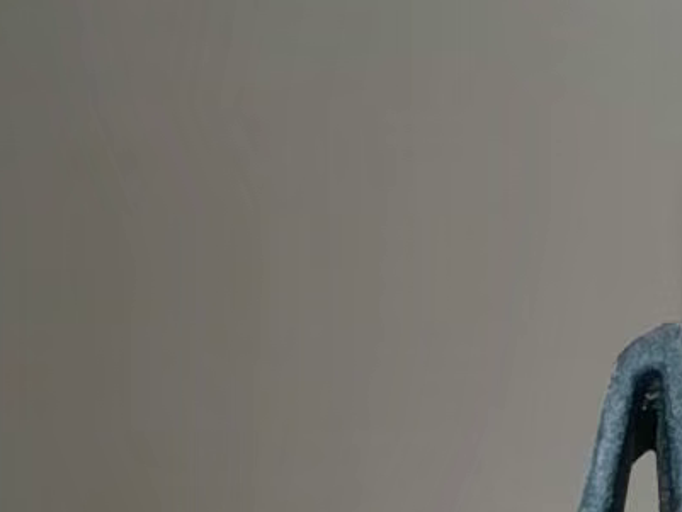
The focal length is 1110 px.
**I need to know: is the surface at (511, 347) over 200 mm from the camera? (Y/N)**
Y.

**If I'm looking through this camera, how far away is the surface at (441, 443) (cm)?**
That's 53.9 cm.

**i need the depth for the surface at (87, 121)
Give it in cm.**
It's roughly 43.8 cm from the lens.

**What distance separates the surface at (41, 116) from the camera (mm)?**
Its depth is about 436 mm.

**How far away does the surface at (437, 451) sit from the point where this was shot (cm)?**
Looks like 54.2 cm.

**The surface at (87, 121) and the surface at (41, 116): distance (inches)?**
Just about 0.6 in.

